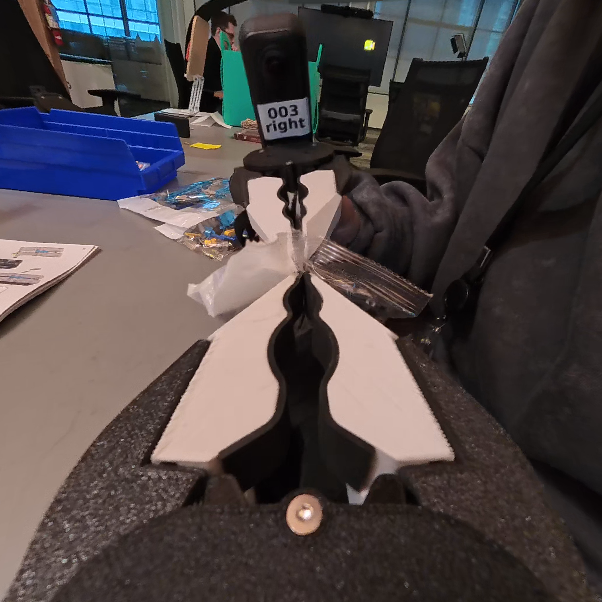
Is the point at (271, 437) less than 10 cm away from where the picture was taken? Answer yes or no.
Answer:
Yes
